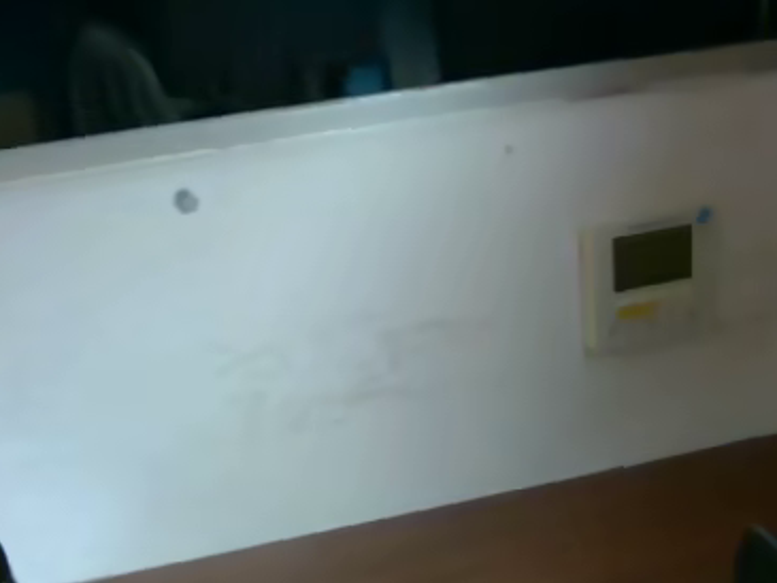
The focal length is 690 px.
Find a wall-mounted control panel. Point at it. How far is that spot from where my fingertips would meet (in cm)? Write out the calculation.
Where the fingertips would meet: at (343, 578), depth ≈ 9.5 cm
Wall-mounted control panel: at (648, 281), depth ≈ 65.9 cm
Ahead = object depth - fingertip depth = 65.9 - 9.5 = 56.4 cm
Right of the fingertips ≈ 29.0 cm
Down from the fingertips ≈ -7.6 cm
Distance = sqrt(ahead^2 + right^2 + down^2) = sqrt(56.4^2 + 29.0^2 + (-7.6)^2) = 63.9 cm
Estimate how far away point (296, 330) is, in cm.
61.8
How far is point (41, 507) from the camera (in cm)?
62.6
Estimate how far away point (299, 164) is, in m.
0.58
